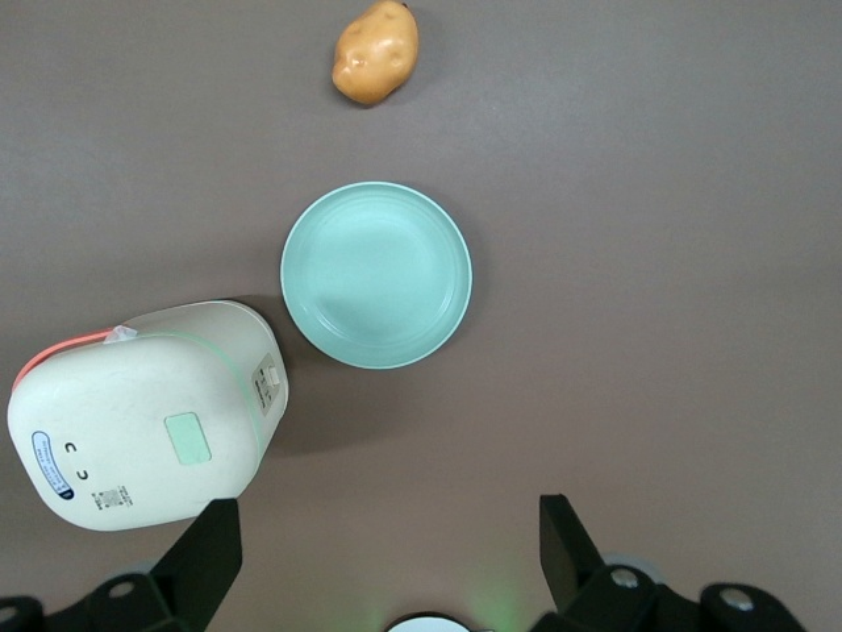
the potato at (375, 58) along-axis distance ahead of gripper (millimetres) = 327
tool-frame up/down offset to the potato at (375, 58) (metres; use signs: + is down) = -0.24
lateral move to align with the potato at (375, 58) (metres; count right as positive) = -0.04
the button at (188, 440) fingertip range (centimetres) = 31
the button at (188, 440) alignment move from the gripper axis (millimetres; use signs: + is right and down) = [-180, 76]
